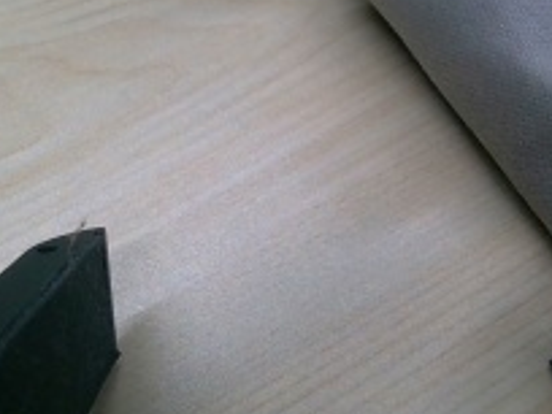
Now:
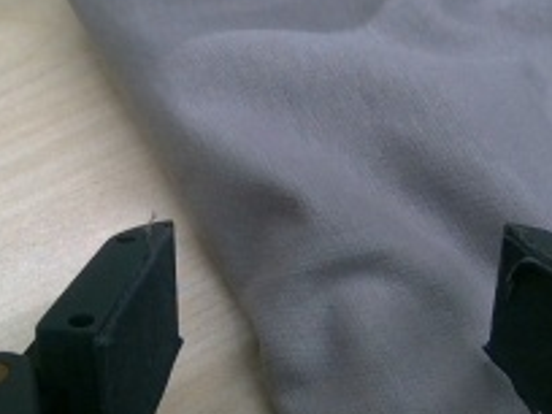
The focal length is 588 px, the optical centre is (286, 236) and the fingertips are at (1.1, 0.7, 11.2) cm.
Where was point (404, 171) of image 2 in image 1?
out of view
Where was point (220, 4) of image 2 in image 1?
out of view
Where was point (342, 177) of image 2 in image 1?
out of view
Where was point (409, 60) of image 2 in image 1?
out of view
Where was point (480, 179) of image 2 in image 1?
out of view
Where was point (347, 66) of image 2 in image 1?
out of view
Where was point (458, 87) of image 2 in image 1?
out of view
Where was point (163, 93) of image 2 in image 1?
[511, 48]
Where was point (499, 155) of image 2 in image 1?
out of view
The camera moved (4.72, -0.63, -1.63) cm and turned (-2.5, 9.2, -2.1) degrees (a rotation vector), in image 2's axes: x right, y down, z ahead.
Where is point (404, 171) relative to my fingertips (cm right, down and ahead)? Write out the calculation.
Match in image 1: out of view, so can't triangulate
Estimated depth ≈ 10.4 cm
Right of the camera = (x − centre x) × depth ÷ focal length = (404 − 286) × 10.4 ÷ 588 = 2.1 cm
Down from the camera = (y − centre y) × depth ÷ focal length = (171 − 236) × 10.4 ÷ 588 = -1.1 cm
Offset = (right, down, depth) − fingertips = (2.1, -1.1, 10.4) − (1.1, 0.7, 11.2) = (1.0, -1.8, -0.8) cm
Between the fingers? no
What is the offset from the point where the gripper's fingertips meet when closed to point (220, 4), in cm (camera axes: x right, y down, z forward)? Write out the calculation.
Match in image 1: out of view, so can't triangulate
Estimated depth ≈ 13.5 cm
Right of the camera = (x − centre x) × depth ÷ focal length = (220 − 286) × 13.5 ÷ 588 = -1.5 cm
Down from the camera = (y − centre y) × depth ÷ focal length = (4 − 236) × 13.5 ÷ 588 = -5.3 cm
Offset = (right, down, depth) − fingertips = (-1.5, -5.3, 13.5) − (1.1, 0.7, 11.2) = (-2.6, -6.0, 2.3) cm
Between the fingers? no
